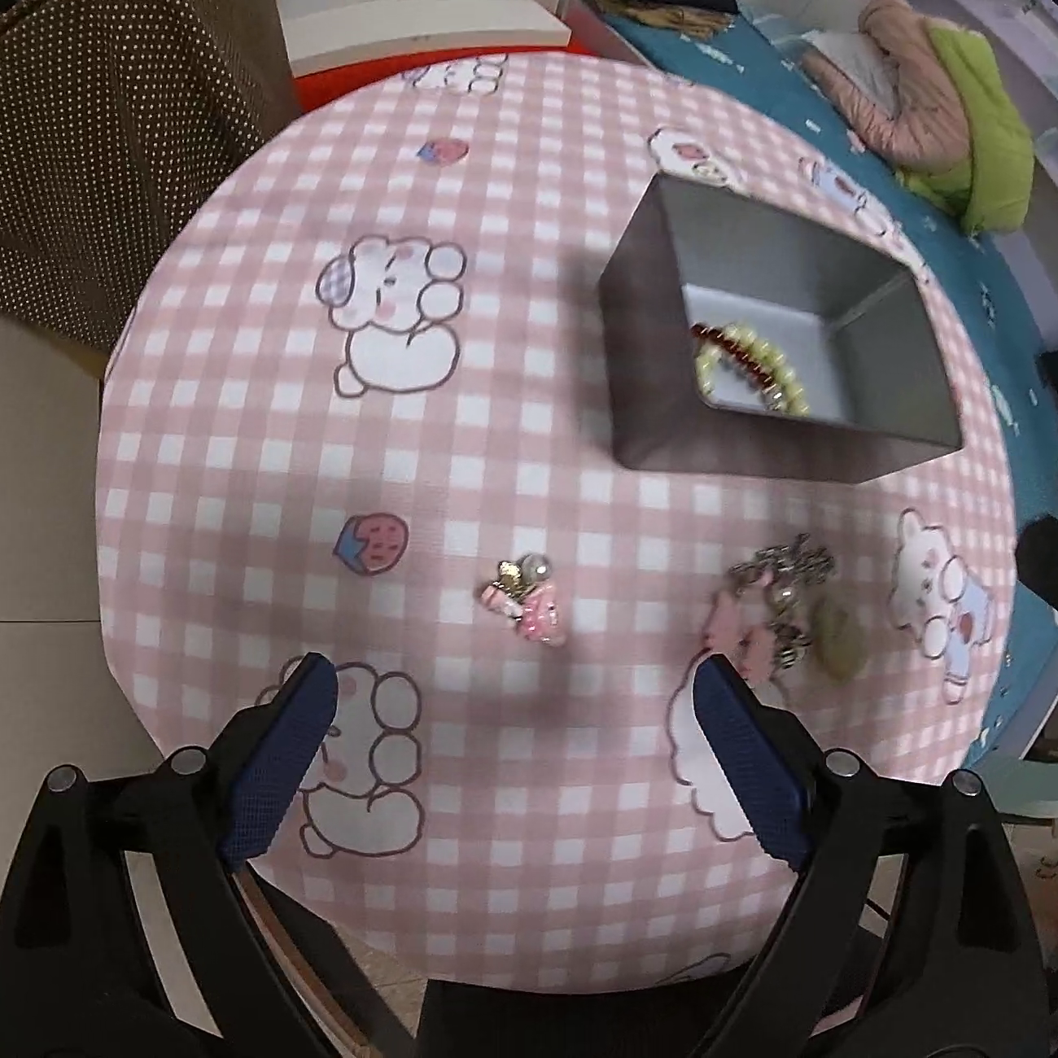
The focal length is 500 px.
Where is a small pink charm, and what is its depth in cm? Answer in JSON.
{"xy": [539, 622], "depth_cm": 17.5}
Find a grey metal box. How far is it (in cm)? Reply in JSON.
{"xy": [701, 255], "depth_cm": 18.3}
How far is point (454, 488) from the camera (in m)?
0.178
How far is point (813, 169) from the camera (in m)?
0.251
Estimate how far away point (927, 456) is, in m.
0.154
